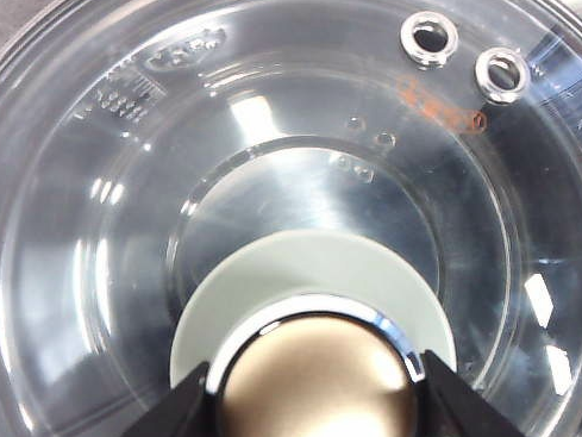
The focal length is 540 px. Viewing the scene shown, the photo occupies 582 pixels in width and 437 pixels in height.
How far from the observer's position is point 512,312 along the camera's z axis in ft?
0.793

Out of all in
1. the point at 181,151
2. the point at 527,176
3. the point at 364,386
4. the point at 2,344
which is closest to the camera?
the point at 364,386

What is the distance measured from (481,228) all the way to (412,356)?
0.160m

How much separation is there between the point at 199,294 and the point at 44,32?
89 mm

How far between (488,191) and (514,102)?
6.8 centimetres

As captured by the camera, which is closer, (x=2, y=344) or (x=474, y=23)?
(x=474, y=23)

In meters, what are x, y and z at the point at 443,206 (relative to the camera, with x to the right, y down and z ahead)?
(0.074, -0.006, 0.259)

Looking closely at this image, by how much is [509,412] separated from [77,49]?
20.9 cm

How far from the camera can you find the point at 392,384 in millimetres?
104

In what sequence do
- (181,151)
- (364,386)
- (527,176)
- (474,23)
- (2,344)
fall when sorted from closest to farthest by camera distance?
1. (364,386)
2. (474,23)
3. (2,344)
4. (527,176)
5. (181,151)

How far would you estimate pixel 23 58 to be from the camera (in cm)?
16.2

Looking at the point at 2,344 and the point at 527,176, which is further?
the point at 527,176

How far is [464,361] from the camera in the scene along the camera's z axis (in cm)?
25.0

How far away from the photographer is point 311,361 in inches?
4.11

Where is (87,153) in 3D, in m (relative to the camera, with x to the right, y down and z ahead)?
(-0.075, -0.024, 0.207)

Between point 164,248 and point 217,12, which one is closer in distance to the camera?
point 217,12

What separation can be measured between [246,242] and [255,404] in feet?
0.534

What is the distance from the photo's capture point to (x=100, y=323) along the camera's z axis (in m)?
0.241

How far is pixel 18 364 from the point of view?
0.193 m

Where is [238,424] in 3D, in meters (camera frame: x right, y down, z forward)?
(-0.010, 0.040, 0.104)

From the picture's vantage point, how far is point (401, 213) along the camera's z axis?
263mm

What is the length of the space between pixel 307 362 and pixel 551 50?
0.417ft

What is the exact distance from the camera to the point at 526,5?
0.161m
